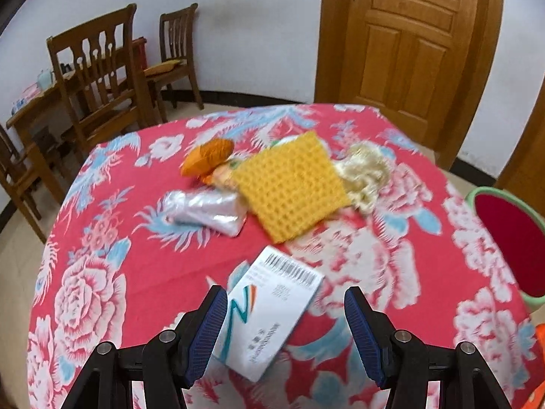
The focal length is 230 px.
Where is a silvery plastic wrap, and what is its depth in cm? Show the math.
Pixel: (220, 210)
Opposite edges: (200, 223), (209, 189)
Apparent size = sqrt((209 - 200)^2 + (223 - 189)^2) = 35 px
Actual size ≈ 3.1 cm
Distance from the camera = focal length * actual size / apparent size = 230 * 3.1 / 35 = 20.4 cm
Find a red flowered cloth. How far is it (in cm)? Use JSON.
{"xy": [120, 277], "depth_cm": 17.1}
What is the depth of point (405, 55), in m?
1.000
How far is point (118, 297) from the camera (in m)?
0.160
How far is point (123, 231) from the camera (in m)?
0.203
